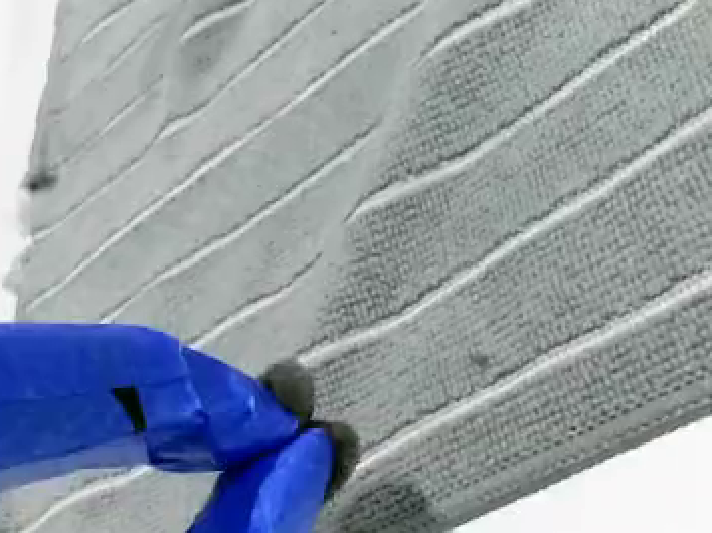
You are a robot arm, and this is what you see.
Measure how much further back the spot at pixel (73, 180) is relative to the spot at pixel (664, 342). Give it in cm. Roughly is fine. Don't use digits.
Sixteen centimetres

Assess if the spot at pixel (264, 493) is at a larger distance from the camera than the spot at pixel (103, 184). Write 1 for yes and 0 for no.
0

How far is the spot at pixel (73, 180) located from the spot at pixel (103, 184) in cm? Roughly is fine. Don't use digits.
Two centimetres

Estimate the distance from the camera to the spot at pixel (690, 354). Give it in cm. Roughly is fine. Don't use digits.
Thirteen centimetres

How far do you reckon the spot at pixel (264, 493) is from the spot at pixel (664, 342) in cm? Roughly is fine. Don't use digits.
Seven centimetres

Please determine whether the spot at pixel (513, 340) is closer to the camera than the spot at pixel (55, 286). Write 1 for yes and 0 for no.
1

